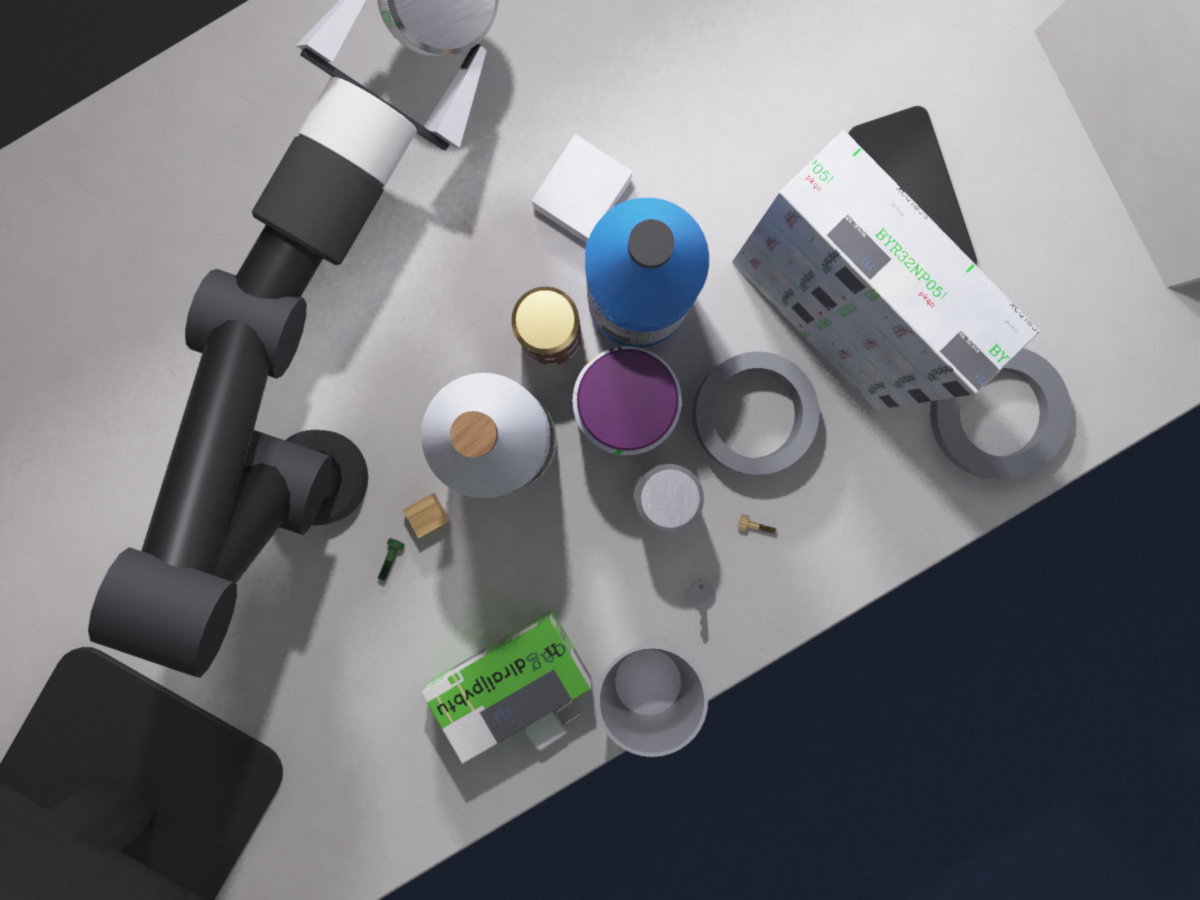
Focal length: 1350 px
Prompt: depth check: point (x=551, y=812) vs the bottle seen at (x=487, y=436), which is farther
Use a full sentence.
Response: Of the pair point (x=551, y=812) and the bottle seen at (x=487, y=436), the one farther out is point (x=551, y=812).

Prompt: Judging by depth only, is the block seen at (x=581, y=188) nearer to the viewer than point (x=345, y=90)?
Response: no

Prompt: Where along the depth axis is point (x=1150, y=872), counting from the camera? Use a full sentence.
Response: The z-distance from the camera to point (x=1150, y=872) is 81.6 inches.

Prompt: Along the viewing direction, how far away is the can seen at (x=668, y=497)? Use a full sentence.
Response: The distance from the camera to the can seen at (x=668, y=497) is 41.2 inches.

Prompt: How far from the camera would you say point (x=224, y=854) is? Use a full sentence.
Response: As far as I can tell, point (x=224, y=854) is 46.1 inches from the camera.

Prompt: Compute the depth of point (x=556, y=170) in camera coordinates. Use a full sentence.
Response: The range from the camera to point (x=556, y=170) is 45.2 inches.

